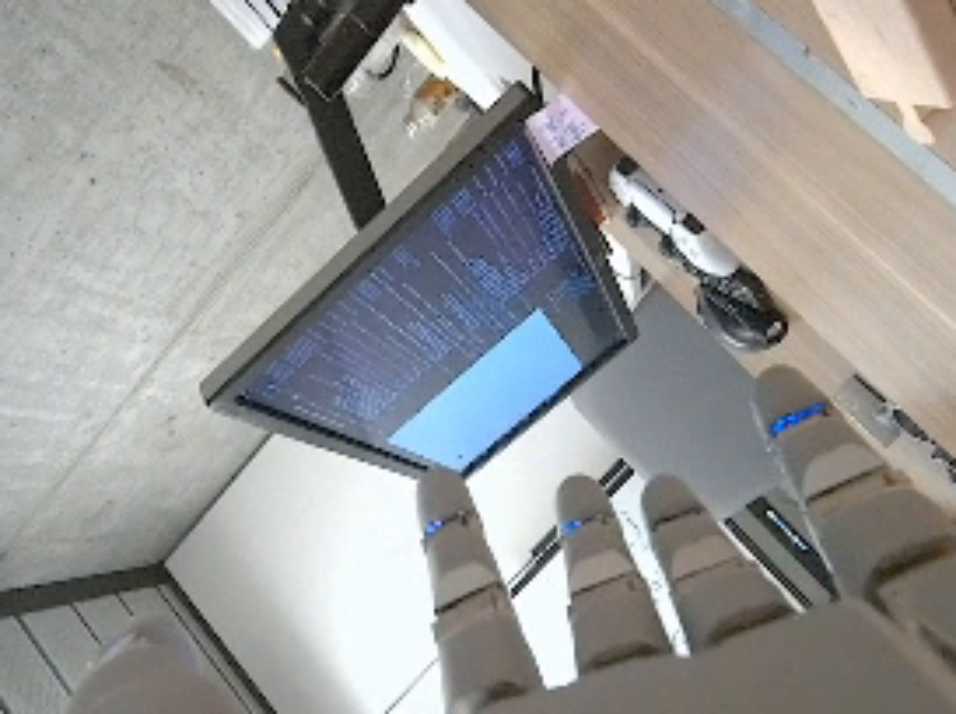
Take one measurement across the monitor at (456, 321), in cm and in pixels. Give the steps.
Real size: about 36.5 cm
Edge pixels: (325, 447), (581, 202)
Apparent size = sqrt((581 - 325)^2 + (447 - 202)^2) = 354 px
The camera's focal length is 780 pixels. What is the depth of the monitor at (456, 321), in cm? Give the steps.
Depth = focal length * real size / apparent size = 780 * 36.5 / 354 = 80.4 cm
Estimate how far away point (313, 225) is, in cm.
190.9
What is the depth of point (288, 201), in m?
1.759
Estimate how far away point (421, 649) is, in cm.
238.5
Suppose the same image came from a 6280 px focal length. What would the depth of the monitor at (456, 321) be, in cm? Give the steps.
Depth = focal length * real size / apparent size = 6280 * 36.5 / 354 = 647.5 cm
